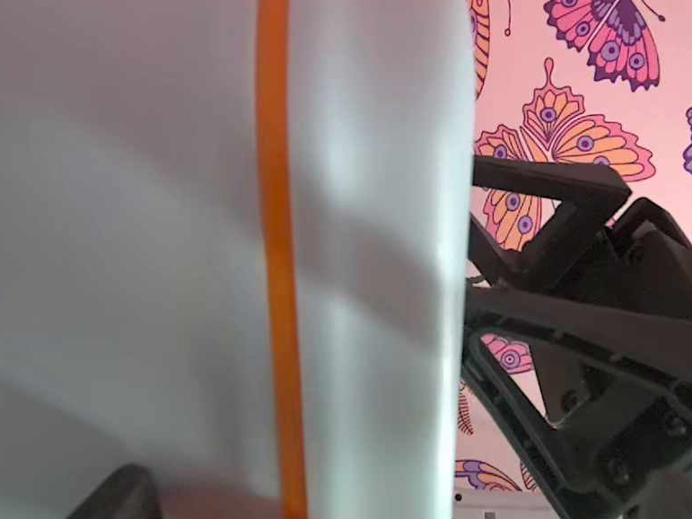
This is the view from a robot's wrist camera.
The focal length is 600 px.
Operator: How far back from the lens is the point at [581, 426] (millimetres)? No need to be exact.
Robot: The distance from the camera to the point at [581, 426] is 175 millimeters.
Operator: Given the point at [654, 227] and the point at [199, 503], return the one farther from the camera.
Robot: Of the two, the point at [654, 227] and the point at [199, 503], the farther is the point at [654, 227].
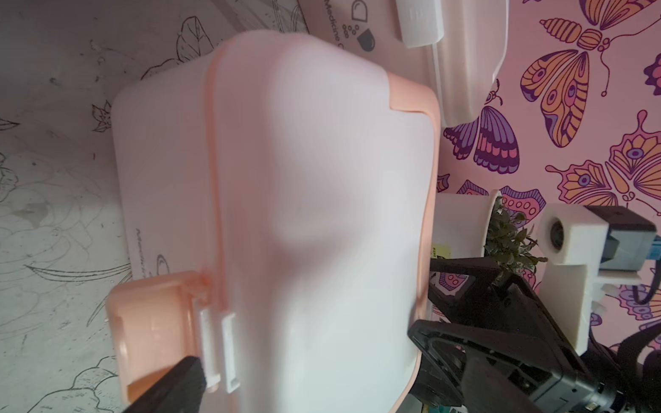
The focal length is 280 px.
Operator: How far back from the lens is the point at [418, 106] (millimetres)? No need to be exact.
Robot: The distance from the camera to the point at [418, 106] is 152 millimeters.
Operator: Given the point at [626, 90] and the point at [567, 368], return the one farther from the camera.
Robot: Of the two, the point at [626, 90] and the point at [567, 368], the farther is the point at [626, 90].
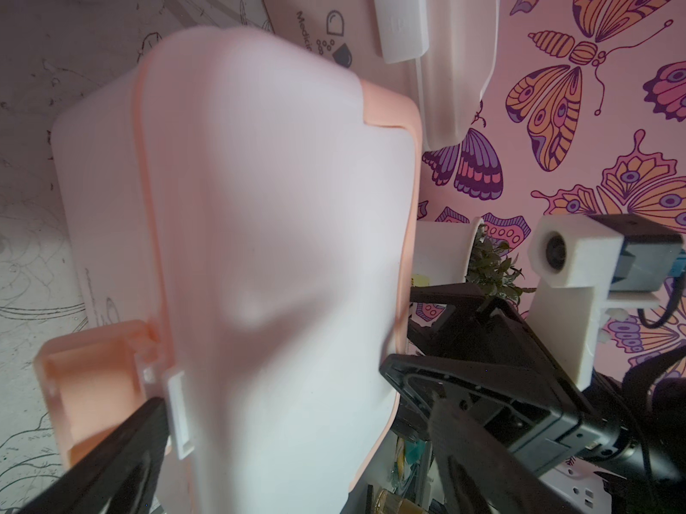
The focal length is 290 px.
Operator: How far back from the lens is the point at [528, 143] (millimetres)? No need to be exact.
Robot: The distance from the camera to the point at [528, 143] is 599 millimeters.
Operator: Given the point at [345, 368] and the point at [450, 122], return the one farther from the camera.
Robot: Of the two, the point at [345, 368] and the point at [450, 122], the farther is the point at [450, 122].
